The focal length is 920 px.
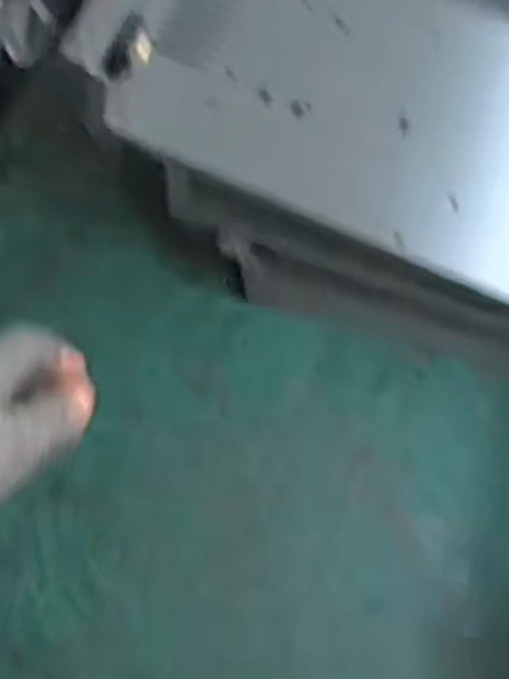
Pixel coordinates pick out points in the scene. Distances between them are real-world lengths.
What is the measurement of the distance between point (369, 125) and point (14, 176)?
32.6cm

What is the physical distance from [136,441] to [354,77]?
12.30 inches

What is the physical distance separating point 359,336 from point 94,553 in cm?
25.1

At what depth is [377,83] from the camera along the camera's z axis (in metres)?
0.679

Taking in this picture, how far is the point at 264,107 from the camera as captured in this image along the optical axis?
2.123 ft

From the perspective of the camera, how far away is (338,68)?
0.676 metres

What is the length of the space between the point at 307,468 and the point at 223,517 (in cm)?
6.9

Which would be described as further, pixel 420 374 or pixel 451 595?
pixel 420 374

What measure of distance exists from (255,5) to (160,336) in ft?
0.852

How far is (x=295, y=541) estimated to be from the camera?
25.28 inches

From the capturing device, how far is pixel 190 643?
2.031 ft

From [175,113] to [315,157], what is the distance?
10.2cm

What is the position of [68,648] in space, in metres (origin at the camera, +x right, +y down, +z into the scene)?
(-0.122, 0.202, 0.625)

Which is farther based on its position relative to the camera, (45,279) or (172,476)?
(45,279)

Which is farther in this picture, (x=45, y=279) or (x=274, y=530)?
(x=45, y=279)

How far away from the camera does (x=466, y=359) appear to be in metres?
0.691

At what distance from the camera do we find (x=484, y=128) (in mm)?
691

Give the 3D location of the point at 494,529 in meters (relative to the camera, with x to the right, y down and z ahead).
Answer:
(0.165, 0.129, 0.635)

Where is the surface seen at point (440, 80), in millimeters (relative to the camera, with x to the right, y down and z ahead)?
(144, -201, 699)

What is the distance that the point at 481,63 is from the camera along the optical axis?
72.2 cm

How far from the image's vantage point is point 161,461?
26.33 inches
